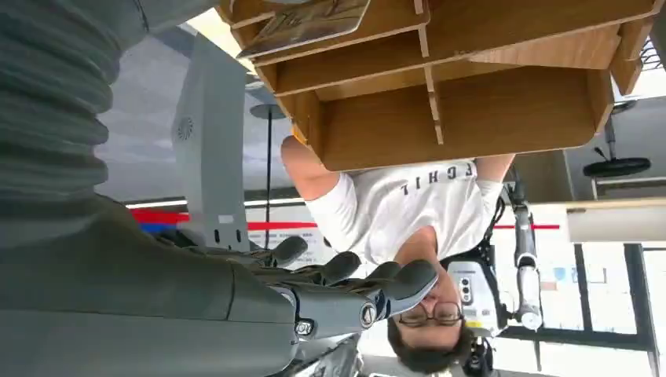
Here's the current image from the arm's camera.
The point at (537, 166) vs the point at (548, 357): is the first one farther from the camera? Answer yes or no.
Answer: no
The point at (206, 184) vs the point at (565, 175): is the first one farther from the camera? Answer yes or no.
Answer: no
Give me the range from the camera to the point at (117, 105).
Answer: 7.7 ft
